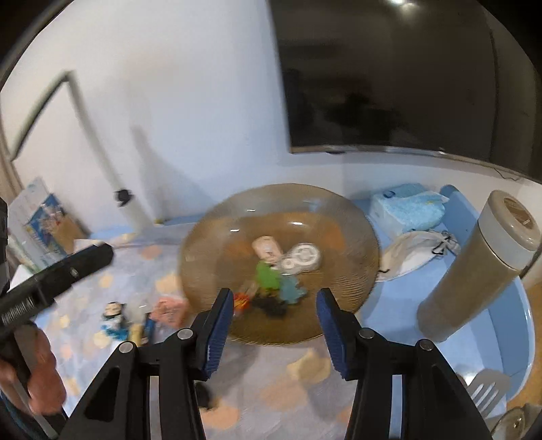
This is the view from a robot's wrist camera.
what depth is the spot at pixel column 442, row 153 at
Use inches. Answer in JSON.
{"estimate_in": 8.6}
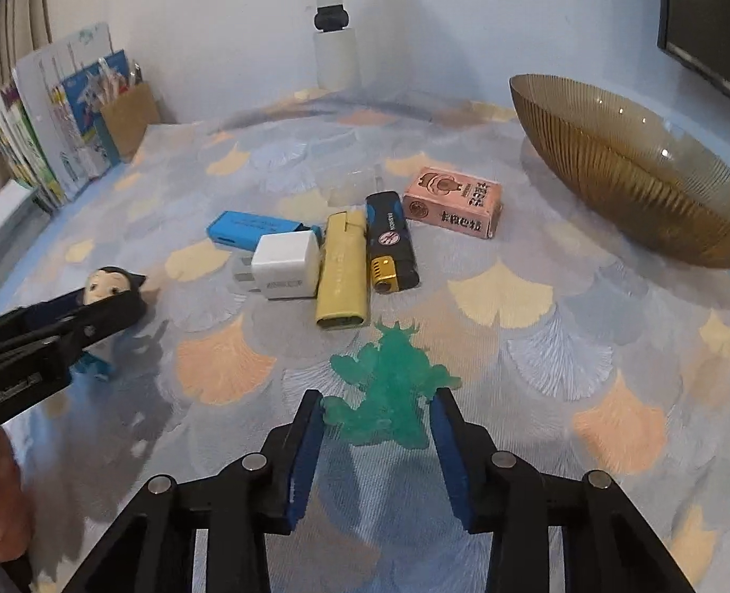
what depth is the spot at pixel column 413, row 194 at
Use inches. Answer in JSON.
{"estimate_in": 7.4}
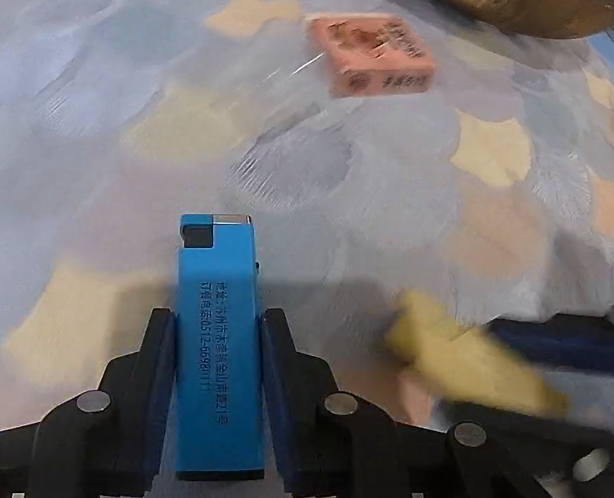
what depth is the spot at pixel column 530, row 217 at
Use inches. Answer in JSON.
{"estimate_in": 6.9}
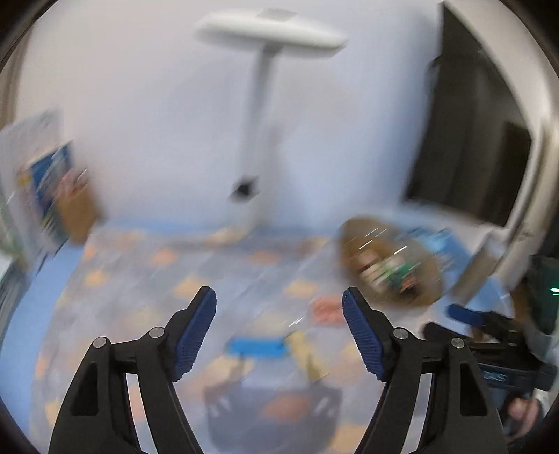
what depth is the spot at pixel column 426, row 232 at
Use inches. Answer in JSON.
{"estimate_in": 20.8}
